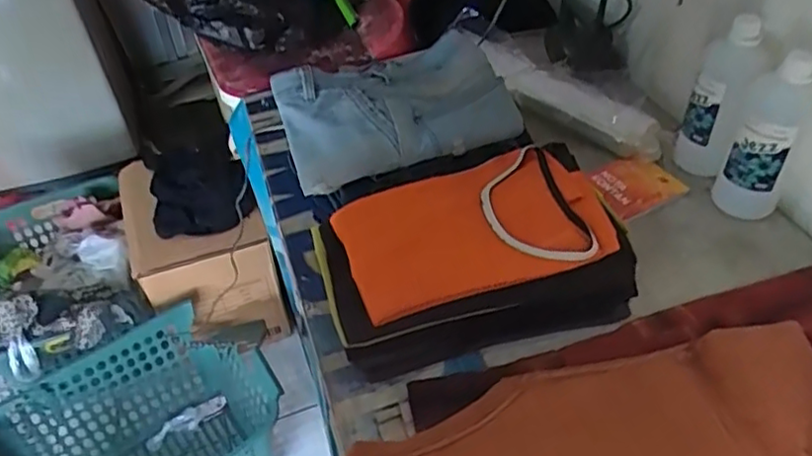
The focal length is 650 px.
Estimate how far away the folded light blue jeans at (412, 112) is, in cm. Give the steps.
Opposite edges: (288, 145), (502, 79)
Actual size ≈ 30.2 cm
Size in pixels = √((502 − 288)² + (145 − 79)²) = 224 px
Depth = focal length × actual size ÷ size in pixels = 650 × 30.2 ÷ 224 = 87.6 cm
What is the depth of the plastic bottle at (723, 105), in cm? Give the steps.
Opposite edges: (759, 16), (683, 169)
Actual size ≈ 23.8 cm
Size in pixels = √((759 − 683)² + (169 − 16)²) = 171 px
Depth = focal length × actual size ÷ size in pixels = 650 × 23.8 ÷ 171 = 90.5 cm
